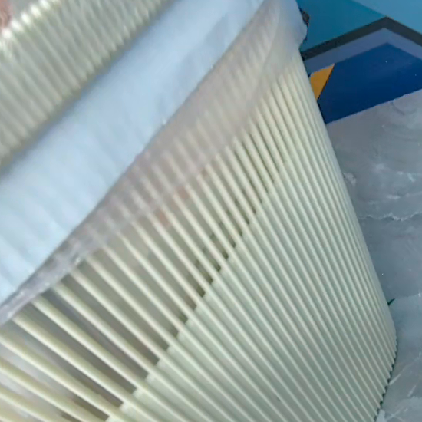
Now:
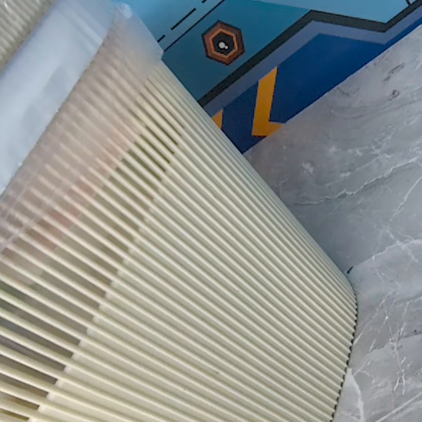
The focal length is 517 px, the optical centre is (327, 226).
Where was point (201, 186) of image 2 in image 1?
[310, 187]
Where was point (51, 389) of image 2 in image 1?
[126, 398]
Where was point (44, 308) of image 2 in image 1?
[145, 302]
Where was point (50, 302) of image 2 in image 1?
[153, 295]
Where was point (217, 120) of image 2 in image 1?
hidden
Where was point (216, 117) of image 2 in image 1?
hidden
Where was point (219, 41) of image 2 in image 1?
hidden
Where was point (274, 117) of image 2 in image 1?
hidden
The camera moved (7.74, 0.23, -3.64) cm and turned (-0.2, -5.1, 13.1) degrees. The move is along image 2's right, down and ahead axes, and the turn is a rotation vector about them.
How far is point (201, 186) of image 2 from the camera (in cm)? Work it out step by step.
Same point in image 1: (310, 187)
Lens distortion: small
With the camera's turn undone = (310, 187) rotated by (0.2, 5.1, -13.1) degrees = (347, 185)
Disparity in x = 347 − 201 = 146 px
Pixels from centre = 347 − 327 = 20 px
Depth = (focal length × move right − pixels from centre × move ahead) ÷ disparity = (517 × 7.74 − 20 × (-3.64)) ÷ 146 = (4001.58 − (-72.8)) ÷ 146 = 4074.38 ÷ 146 = 27.9 cm
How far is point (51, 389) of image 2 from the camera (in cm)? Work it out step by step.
Same point in image 1: (126, 398)
Lens distortion: small, but non-square pixels can throw off triangulation
Depth ≈ 21.5 cm
